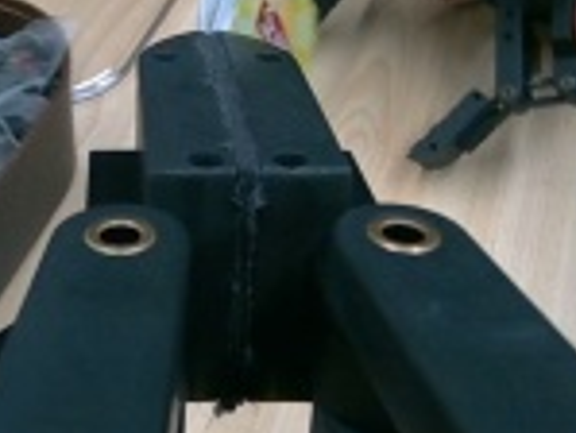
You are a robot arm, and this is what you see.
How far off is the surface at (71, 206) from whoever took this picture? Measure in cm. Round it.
34 centimeters.

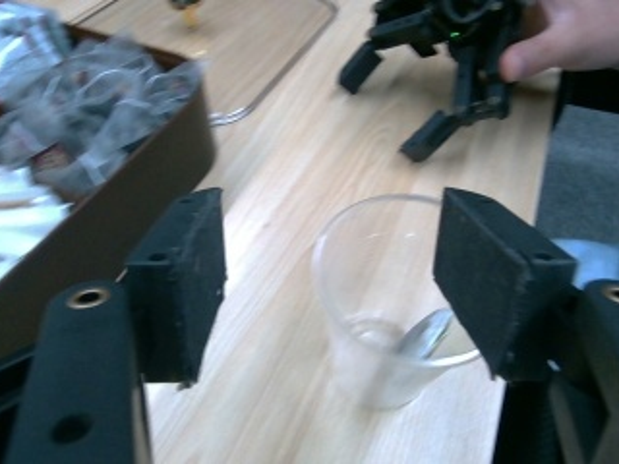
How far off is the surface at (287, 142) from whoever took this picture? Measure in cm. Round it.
33 centimeters.

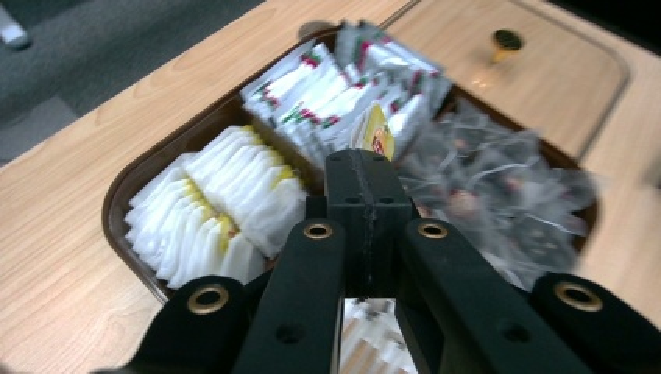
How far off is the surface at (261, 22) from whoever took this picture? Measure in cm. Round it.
38 centimeters.

